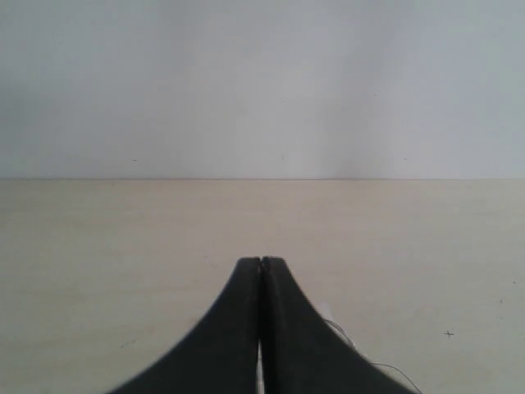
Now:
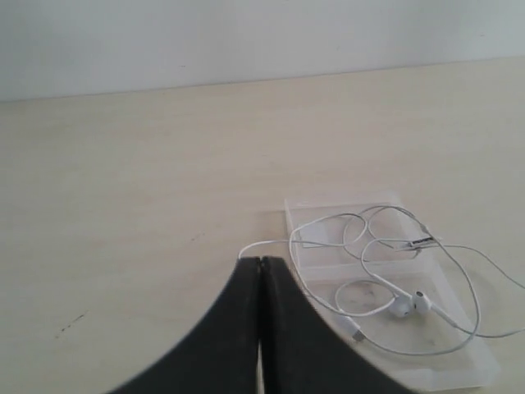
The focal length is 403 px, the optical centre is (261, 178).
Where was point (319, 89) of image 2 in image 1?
[265, 194]
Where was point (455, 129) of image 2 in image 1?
[384, 243]
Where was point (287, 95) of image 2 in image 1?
[235, 197]
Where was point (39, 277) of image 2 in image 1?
out of view
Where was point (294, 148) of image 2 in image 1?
[238, 251]
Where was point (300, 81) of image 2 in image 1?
[248, 184]
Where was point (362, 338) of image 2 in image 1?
out of view
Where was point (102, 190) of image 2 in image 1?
[34, 284]
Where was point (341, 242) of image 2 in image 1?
hidden
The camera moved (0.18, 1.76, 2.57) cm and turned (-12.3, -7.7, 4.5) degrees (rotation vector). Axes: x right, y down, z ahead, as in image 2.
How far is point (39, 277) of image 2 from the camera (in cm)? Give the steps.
In image 1: out of view, so can't triangulate
Depth ~ 34.9 cm
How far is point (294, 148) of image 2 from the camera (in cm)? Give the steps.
In image 1: (238, 251)
Lens distortion: small
Without the rotation = (238, 251) rotated by (12.3, 7.7, -4.5) degrees = (295, 163)
Shift in y = 163 - 148 = 15 px
Pixels from centre = 163 - 178 = -15 px
Depth = (focal length * move down - pixels from centre * move ahead) / shift = (403 * 1.76 - (-15) * 2.57) / 15 = (709.28 - (-38.55)) / 15 = 747.83 / 15 = 49.9 cm
